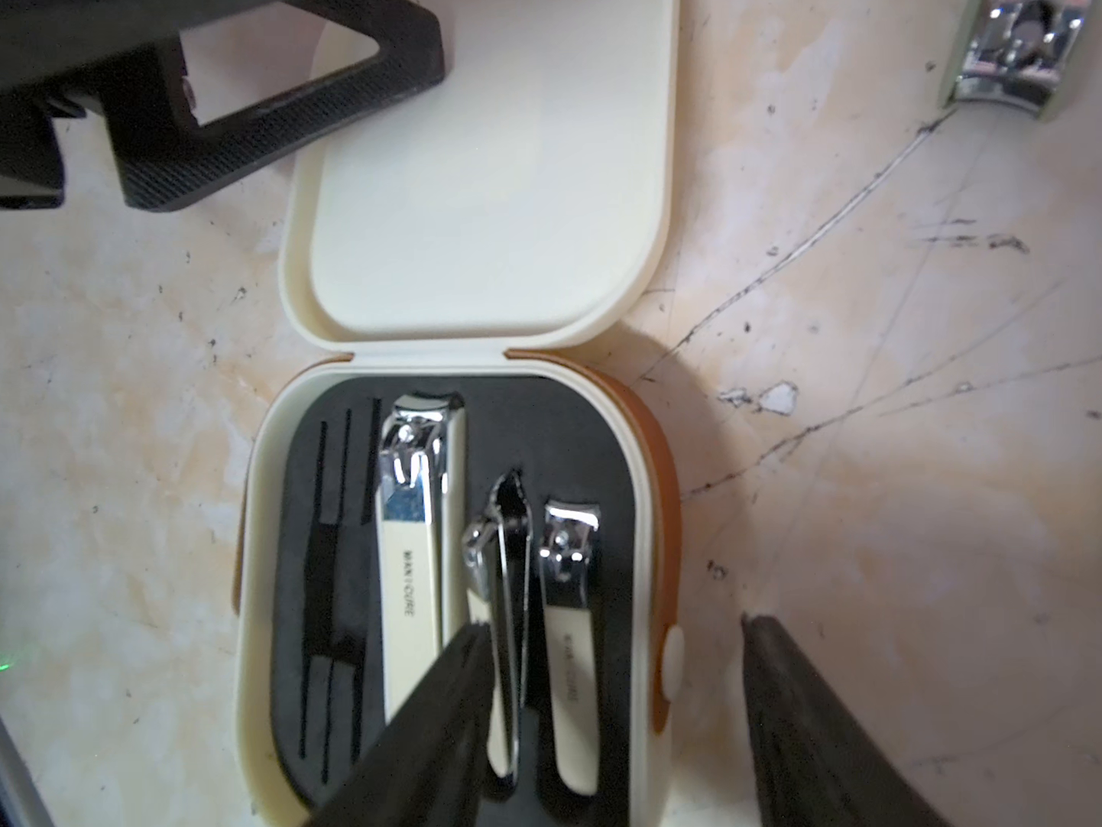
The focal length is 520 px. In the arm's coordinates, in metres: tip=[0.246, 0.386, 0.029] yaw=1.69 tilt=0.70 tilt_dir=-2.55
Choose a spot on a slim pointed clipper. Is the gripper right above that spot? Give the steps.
Slim pointed clipper: at (507, 599)
Spot straight below the gripper: (612, 664)
Error right in the picture: about -0.023 m
Error up in the picture: about 0.010 m
Picture right, in the arm's axes = (cos(yaw), sin(yaw)) = (cos(1.69), sin(1.69)) = (-0.119, 0.993)
Picture up, in the arm's axes = (-sin(yaw), cos(yaw)) = (-0.993, -0.119)
Move = error right * picture right + error up * picture up = -0.023 * (-0.119, 0.993) + 0.010 * (-0.993, -0.119) = (-0.007, -0.024) m
New position = tip + move = (0.246, 0.386) + (-0.007, -0.024) = (0.239, 0.362) m
Length of the move = sqrt((-0.007)^2 + (-0.024)^2) = 0.025 m
Lined up (within 0.02 m)? 0.025 >= 0.02, so no
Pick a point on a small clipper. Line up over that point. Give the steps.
Small clipper: at (572, 637)
Spot straight below the gripper: (612, 664)
Error right in the picture: about -0.009 m
Error up in the picture: about 0.004 m
Picture right, in the arm's axes = (cos(yaw), sin(yaw)) = (cos(1.69), sin(1.69)) = (-0.119, 0.993)
Picture up, in the arm's axes = (-sin(yaw), cos(yaw)) = (-0.993, -0.119)
Move = error right * picture right + error up * picture up = -0.009 * (-0.119, 0.993) + 0.004 * (-0.993, -0.119) = (-0.003, -0.009) m
New position = tip + move = (0.246, 0.386) + (-0.003, -0.009) = (0.243, 0.377) m
Length of the move = sqrt((-0.003)^2 + (-0.009)^2) = 0.009 m
Lined up already (within 0.02 m)? 0.009 < 0.02, so yes
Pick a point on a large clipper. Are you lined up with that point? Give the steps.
Large clipper: at (413, 558)
Spot straight below the gripper: (612, 664)
Error right in the picture: about -0.043 m
Error up in the picture: about 0.016 m
Picture right, in the arm's axes = (cos(yaw), sin(yaw)) = (cos(1.69), sin(1.69)) = (-0.119, 0.993)
Picture up, in the arm's axes = (-sin(yaw), cos(yaw)) = (-0.993, -0.119)
Move = error right * picture right + error up * picture up = -0.043 * (-0.119, 0.993) + 0.016 * (-0.993, -0.119) = (-0.011, -0.045) m
New position = tip + move = (0.246, 0.386) + (-0.011, -0.045) = (0.235, 0.341) m
Length of the move = sqrt((-0.011)^2 + (-0.045)^2) = 0.046 m
Lined up (within 0.02 m)? 0.046 >= 0.02, so no
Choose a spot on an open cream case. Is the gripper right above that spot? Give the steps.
Open cream case: at (263, 526)
Spot straight below the gripper: (612, 664)
Error right in the picture: about -0.092 m
Error up in the picture: about 0.020 m
Picture right, in the arm's axes = (cos(yaw), sin(yaw)) = (cos(1.69), sin(1.69)) = (-0.119, 0.993)
Picture up, in the arm's axes = (-sin(yaw), cos(yaw)) = (-0.993, -0.119)
Move = error right * picture right + error up * picture up = -0.092 * (-0.119, 0.993) + 0.020 * (-0.993, -0.119) = (-0.009, -0.094) m
New position = tip + move = (0.246, 0.386) + (-0.009, -0.094) = (0.237, 0.292) m
Length of the move = sqrt((-0.009)^2 + (-0.094)^2) = 0.094 m
Lined up (within 0.02 m)? 0.094 >= 0.02, so no
